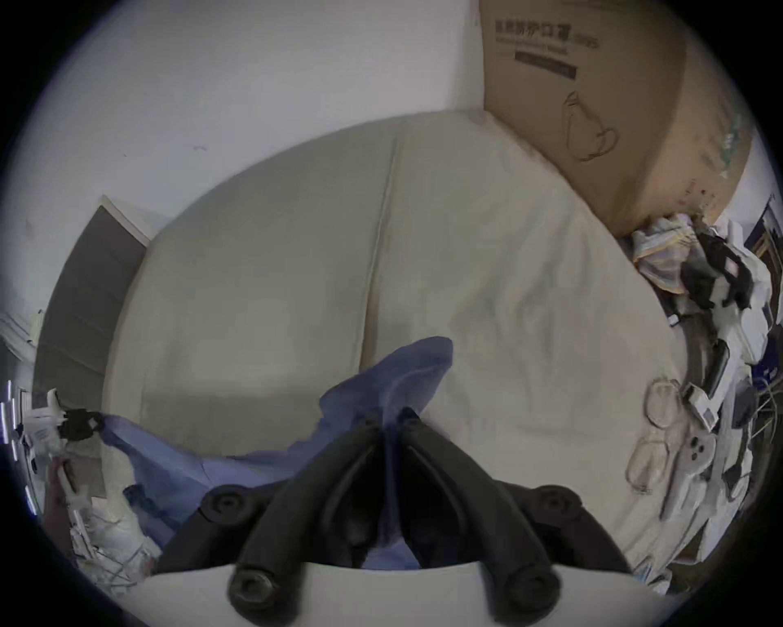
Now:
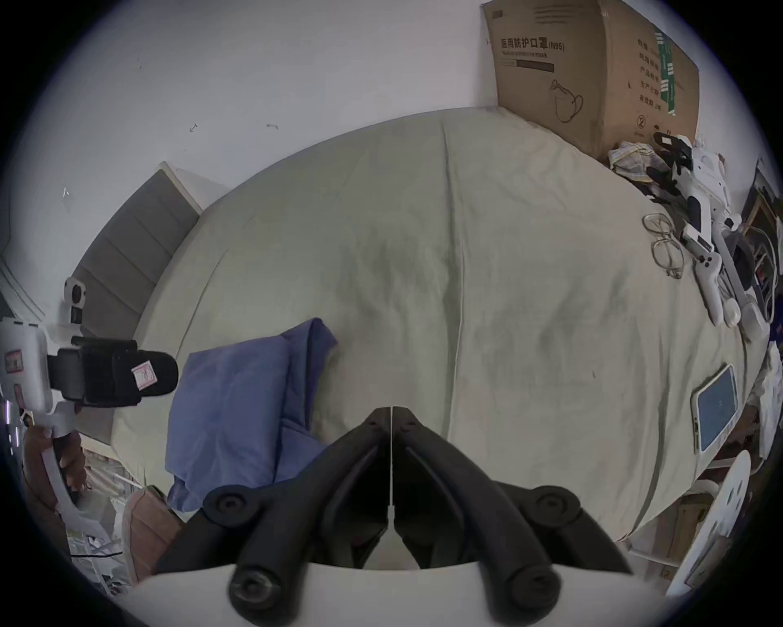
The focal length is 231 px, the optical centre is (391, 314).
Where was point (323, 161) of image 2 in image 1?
[239, 216]
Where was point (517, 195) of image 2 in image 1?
[458, 385]
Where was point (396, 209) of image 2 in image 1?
[280, 387]
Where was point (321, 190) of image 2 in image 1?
[220, 291]
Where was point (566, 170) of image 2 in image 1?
[566, 284]
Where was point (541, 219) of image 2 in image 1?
[477, 450]
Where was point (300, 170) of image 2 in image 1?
[218, 223]
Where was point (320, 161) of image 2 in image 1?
[238, 212]
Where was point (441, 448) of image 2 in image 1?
on the gripper
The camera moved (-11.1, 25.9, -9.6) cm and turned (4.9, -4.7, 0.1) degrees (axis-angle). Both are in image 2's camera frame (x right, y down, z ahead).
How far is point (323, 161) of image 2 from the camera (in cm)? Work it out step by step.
In image 1: (239, 216)
Lens distortion: too large to triangulate
Depth: about 56.1 cm
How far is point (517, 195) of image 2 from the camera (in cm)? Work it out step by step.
In image 1: (458, 385)
Lens distortion: too large to triangulate
Depth: about 28.4 cm
